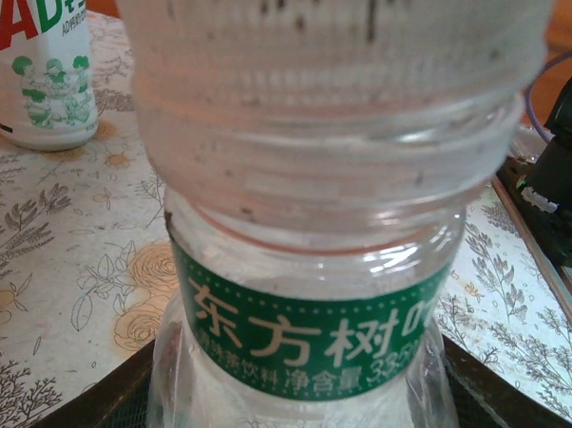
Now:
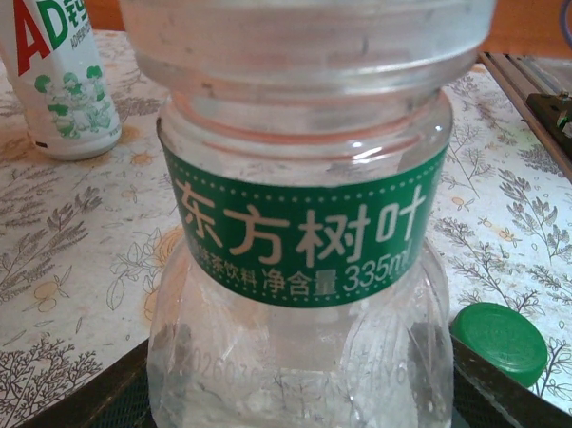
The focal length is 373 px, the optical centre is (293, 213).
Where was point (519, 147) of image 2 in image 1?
[482, 203]
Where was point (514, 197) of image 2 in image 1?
[478, 252]
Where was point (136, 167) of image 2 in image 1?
[111, 169]
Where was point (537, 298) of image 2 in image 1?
[497, 356]
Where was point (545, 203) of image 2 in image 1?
[504, 261]
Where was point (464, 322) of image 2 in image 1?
hidden
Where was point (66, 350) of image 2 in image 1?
[21, 375]
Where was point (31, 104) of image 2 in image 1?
[3, 85]
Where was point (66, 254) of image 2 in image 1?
[26, 259]
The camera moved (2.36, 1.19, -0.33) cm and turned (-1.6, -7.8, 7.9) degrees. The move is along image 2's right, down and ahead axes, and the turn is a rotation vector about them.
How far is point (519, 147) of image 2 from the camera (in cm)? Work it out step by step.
Match in image 1: (482, 203)
Lens distortion: small
Without the rotation = (482, 203) rotated by (1.6, 7.8, -7.9) degrees = (547, 159)
Disparity in x = 547 - 519 = 28 px
Pixels from centre = 547 - 293 = 254 px
Depth = (focal length · move right - pixels from centre · move ahead) / disparity = (373 · 2.36 - 254 · (-0.33)) / 28 = (880.28 - (-83.82)) / 28 = 964.1 / 28 = 34.4 cm
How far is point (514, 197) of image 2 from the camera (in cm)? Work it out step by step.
Match in image 1: (478, 252)
Lens distortion: small
Without the rotation = (478, 252) rotated by (1.6, 7.8, -7.9) degrees = (549, 213)
Disparity in x = 549 - 514 = 35 px
Pixels from centre = 549 - 293 = 256 px
Depth = (focal length · move right - pixels from centre · move ahead) / disparity = (373 · 2.36 - 256 · (-0.33)) / 35 = (880.28 - (-84.48)) / 35 = 964.76 / 35 = 27.6 cm
